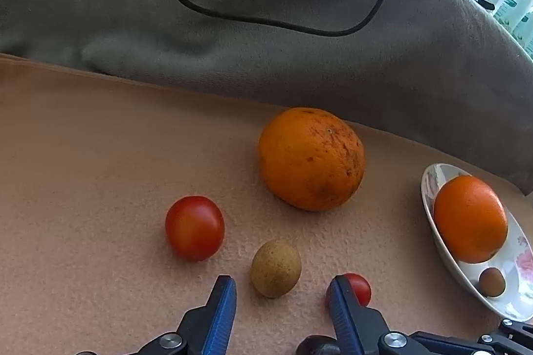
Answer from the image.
<question>Tell me the width of the red tomato at 195,227 in the real world. Give it in millimeters. Answer in JSON.</question>
<answer>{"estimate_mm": 31}</answer>
<question>Grasp planning: width of the tan longan at 276,268 (millimeters)? Answer in JSON.</question>
<answer>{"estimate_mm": 26}</answer>
<question>Estimate depth: the red tomato at 195,227. Give it in millimeters. Answer in JSON.</question>
<answer>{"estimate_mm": 141}</answer>
<question>Out of the grey towel-covered backrest at 240,4 and the tan longan at 276,268, which is closer in? Answer in JSON.</question>
<answer>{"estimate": "tan longan"}</answer>
